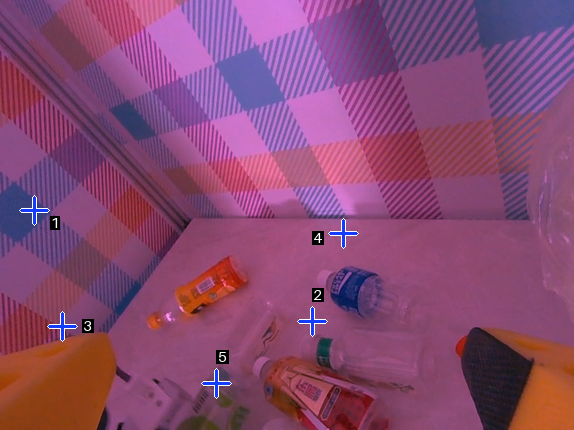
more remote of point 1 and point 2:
point 1
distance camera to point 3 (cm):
76.3
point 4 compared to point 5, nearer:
point 5
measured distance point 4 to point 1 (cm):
63.1
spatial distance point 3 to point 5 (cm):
48.5
